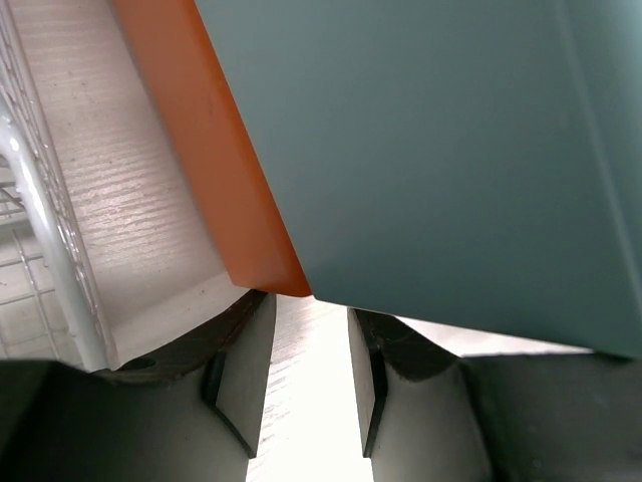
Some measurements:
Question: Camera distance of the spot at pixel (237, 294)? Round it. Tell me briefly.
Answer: Maybe 16 cm.

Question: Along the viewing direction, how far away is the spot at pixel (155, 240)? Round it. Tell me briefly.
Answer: Depth: 15 cm.

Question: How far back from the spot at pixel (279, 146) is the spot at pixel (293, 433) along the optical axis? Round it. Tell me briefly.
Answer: By about 9 cm.

